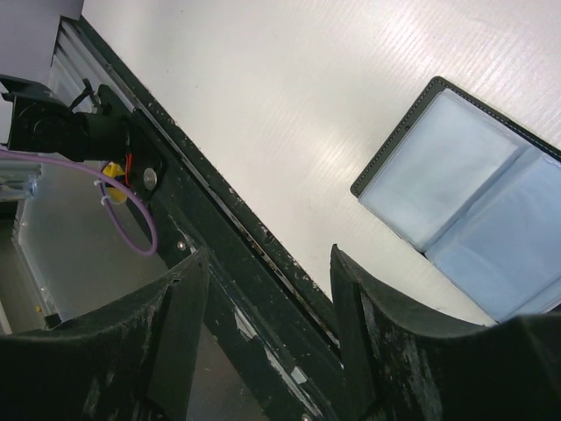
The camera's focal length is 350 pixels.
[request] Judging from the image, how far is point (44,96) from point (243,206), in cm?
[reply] 25.7 centimetres
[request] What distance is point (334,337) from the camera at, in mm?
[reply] 311 millimetres
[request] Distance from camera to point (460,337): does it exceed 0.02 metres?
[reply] yes
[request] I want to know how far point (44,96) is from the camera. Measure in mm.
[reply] 379 millimetres
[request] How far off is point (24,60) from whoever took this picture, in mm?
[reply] 596 millimetres
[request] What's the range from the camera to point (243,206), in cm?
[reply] 36.5 centimetres
